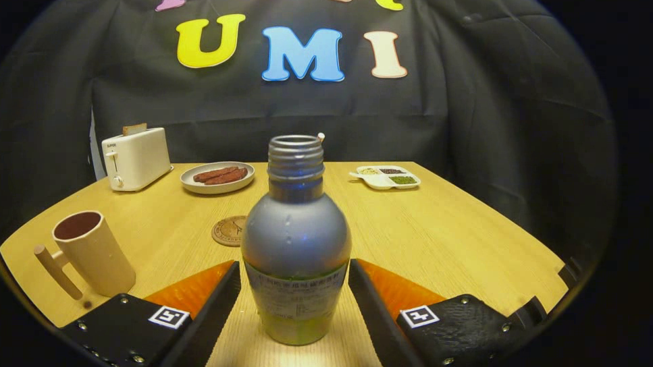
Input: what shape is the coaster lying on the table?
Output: Round and flat
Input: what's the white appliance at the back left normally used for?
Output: Toasting bread
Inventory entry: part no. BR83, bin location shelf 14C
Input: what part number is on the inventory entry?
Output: The part number is BR83.
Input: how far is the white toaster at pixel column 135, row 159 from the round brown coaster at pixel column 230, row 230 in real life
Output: 41.3 cm or so.
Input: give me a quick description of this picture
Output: A gripper is around a silver-grey bottle on a wooden table, with a mug, toaster, plate of food, coaster and divided dish nearby and colourful letters on a dark backdrop.
